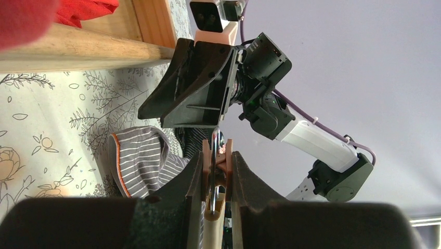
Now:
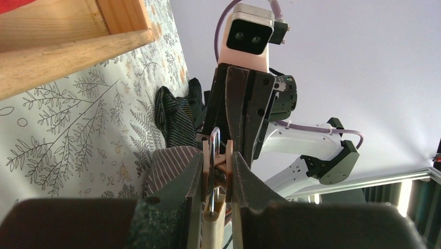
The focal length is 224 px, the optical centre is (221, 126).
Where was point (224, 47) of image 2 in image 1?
moved
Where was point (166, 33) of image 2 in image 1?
hidden
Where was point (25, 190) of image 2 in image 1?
[77, 145]
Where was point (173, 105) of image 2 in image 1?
hidden
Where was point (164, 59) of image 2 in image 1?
hidden
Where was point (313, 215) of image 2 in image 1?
on the gripper
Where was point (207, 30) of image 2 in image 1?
hidden
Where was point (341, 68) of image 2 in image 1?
[352, 102]
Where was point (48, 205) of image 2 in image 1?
on the gripper
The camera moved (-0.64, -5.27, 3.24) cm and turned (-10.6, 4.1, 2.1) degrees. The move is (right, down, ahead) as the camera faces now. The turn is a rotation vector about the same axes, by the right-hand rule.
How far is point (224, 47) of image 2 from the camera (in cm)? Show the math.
Match in image 1: it moved, so can't triangulate
Depth ≈ 24.5 cm
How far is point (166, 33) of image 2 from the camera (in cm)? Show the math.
Match in image 1: hidden, so can't triangulate
Depth ≈ 56.5 cm
